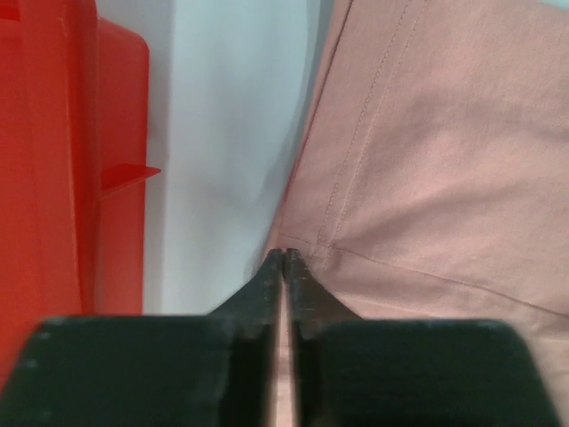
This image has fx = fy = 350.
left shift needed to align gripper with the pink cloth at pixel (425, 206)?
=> No
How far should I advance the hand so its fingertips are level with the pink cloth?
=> Approx. 26 mm.
